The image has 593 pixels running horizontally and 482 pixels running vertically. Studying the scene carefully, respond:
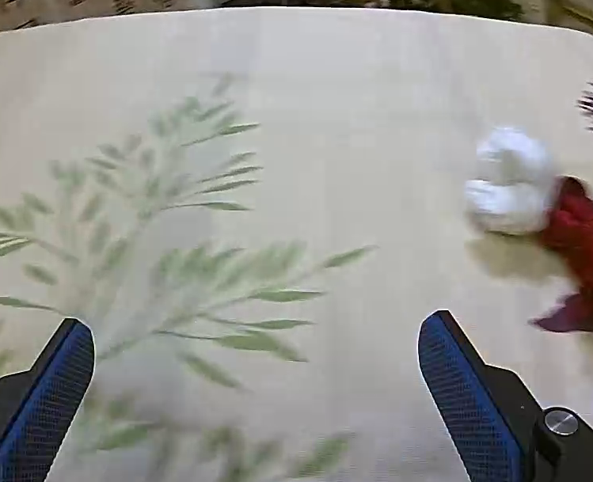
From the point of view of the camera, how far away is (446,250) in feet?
0.64

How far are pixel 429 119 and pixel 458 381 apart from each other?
0.19 metres

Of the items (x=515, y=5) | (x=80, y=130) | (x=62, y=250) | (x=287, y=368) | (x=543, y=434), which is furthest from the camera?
(x=515, y=5)

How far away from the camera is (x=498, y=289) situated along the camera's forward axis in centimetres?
18.1

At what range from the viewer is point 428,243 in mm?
197

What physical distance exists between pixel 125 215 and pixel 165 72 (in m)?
0.13

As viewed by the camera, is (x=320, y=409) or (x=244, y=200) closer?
(x=320, y=409)

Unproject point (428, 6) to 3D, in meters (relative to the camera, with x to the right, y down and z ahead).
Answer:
(0.389, -0.655, 1.232)

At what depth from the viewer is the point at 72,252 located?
190mm

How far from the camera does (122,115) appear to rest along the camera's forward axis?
256 mm

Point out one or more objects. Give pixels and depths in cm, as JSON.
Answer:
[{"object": "table cloth", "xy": [107, 110], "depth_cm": 26.0}]

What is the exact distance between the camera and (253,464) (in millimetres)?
137

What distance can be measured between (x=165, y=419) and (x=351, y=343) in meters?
0.07

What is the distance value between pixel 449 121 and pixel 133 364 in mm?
201

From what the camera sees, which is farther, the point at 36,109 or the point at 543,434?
the point at 36,109

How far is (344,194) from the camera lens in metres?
0.22

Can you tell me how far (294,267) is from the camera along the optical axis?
0.618 feet

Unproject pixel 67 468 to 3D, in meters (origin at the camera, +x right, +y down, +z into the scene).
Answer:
(-0.071, 0.075, 0.131)
